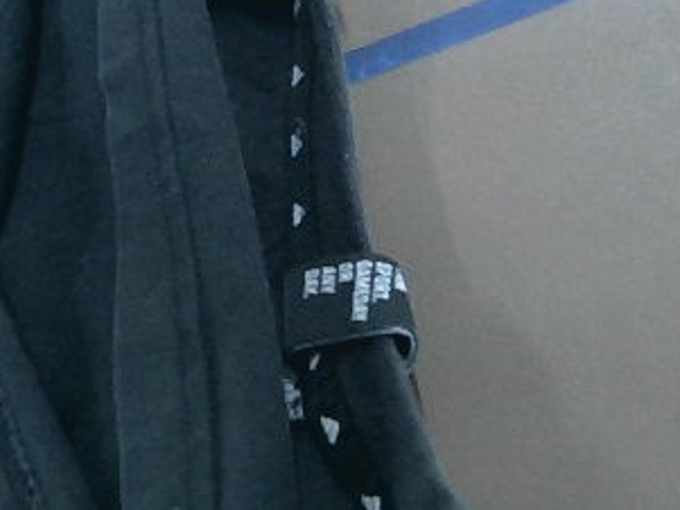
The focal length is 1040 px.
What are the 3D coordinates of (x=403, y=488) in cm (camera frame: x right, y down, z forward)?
(1.1, 4.1, 18.5)

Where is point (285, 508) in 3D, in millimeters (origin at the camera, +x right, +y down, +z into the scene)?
(-10, 45, 186)

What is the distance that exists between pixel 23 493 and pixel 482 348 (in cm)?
9.9

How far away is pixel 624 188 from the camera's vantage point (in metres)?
0.231

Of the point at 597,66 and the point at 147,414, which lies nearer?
the point at 147,414

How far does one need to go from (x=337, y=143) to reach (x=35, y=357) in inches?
3.32

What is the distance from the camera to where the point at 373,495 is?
189 millimetres

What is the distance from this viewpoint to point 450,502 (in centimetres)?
17.9

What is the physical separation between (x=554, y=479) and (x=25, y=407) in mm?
111

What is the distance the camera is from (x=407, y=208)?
0.244 m

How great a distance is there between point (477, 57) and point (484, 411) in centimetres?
8.7

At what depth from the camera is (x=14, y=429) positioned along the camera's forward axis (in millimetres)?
217

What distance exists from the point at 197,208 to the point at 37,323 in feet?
0.183

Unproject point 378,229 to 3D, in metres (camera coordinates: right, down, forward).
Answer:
(0.009, -0.006, 0.244)

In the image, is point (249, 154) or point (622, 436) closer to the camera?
point (622, 436)

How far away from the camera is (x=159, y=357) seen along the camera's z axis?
0.654 feet

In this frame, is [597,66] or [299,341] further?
[597,66]

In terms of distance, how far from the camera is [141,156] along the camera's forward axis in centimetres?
21.9

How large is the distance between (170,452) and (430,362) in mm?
65

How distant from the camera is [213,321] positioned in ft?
0.662

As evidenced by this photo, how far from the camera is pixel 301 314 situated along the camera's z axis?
0.670 feet
